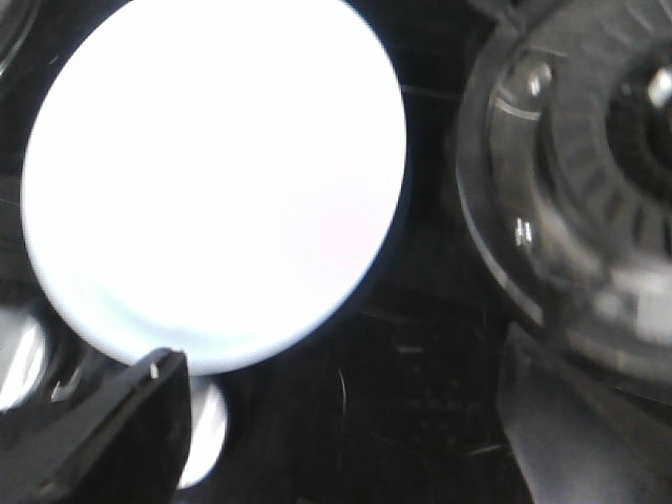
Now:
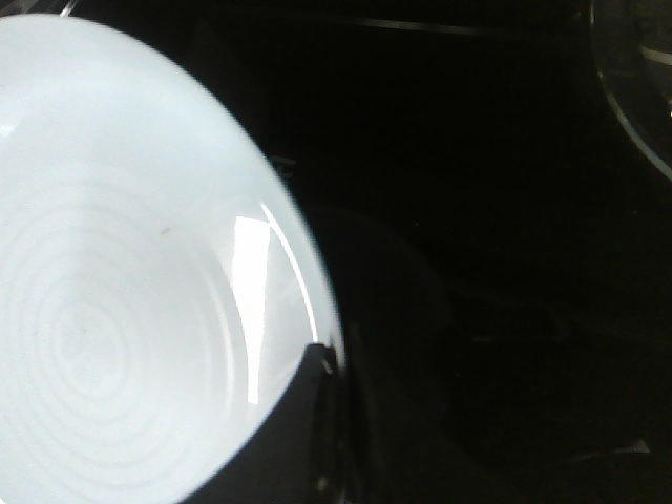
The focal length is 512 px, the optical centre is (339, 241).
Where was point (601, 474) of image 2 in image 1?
out of view
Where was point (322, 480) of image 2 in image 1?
on the gripper
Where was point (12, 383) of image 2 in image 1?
out of view
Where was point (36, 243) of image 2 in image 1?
out of view
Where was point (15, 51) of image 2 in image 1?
out of view
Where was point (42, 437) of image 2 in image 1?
out of view
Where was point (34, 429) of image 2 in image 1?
out of view
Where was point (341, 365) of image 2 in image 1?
on the gripper
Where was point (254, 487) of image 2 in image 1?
on the gripper
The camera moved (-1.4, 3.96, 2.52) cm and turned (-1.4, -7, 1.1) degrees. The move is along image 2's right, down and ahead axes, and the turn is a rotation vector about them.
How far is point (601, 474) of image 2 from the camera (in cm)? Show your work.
Match in image 1: out of view, so can't triangulate
Estimated depth ≈ 16.7 cm
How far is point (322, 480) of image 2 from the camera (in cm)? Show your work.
Match in image 1: it moves with the camera, so can't triangulate
Estimated depth ≈ 6.6 cm
